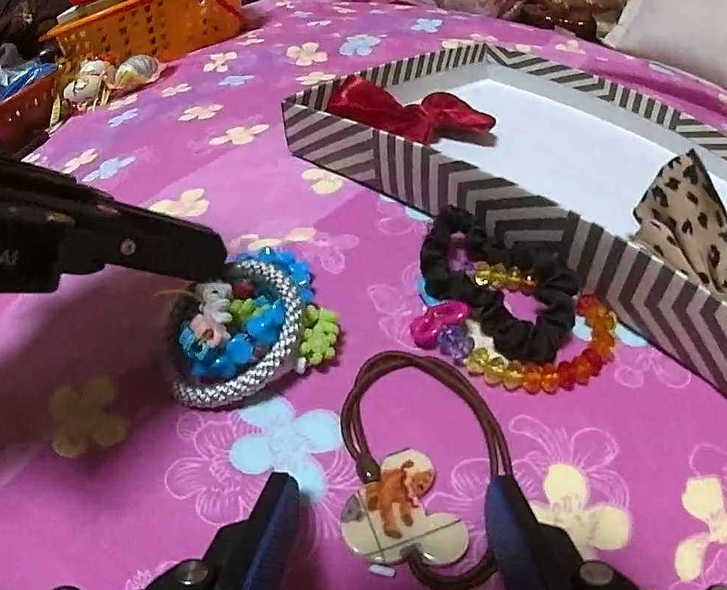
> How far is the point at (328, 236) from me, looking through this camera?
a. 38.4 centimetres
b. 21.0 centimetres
b. 21.0 centimetres
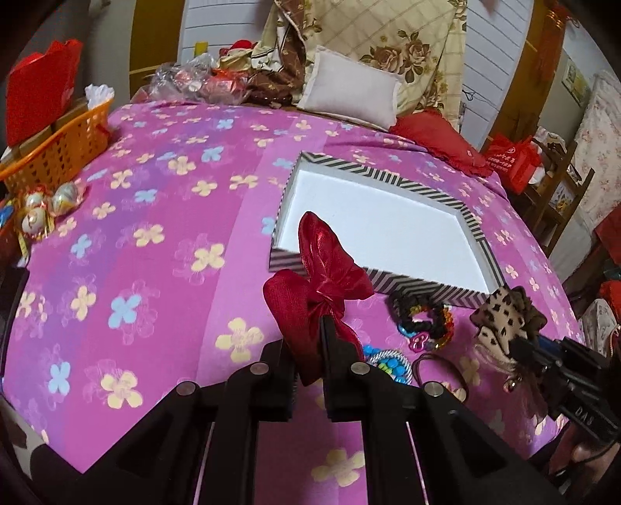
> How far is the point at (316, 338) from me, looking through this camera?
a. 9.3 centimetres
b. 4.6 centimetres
a. 9.3 centimetres
